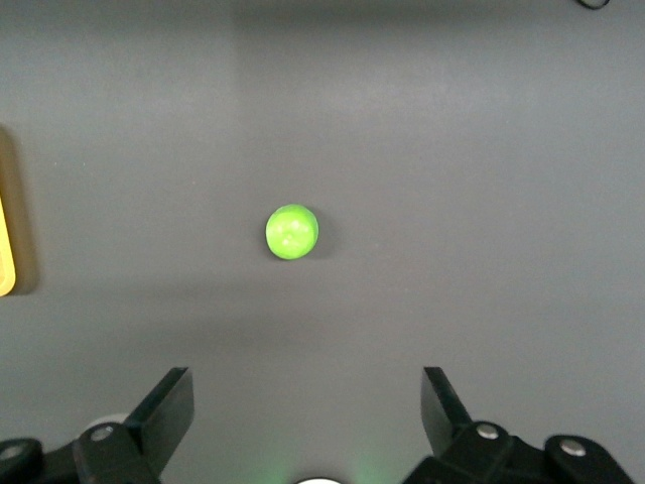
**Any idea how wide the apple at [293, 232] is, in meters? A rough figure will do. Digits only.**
0.07

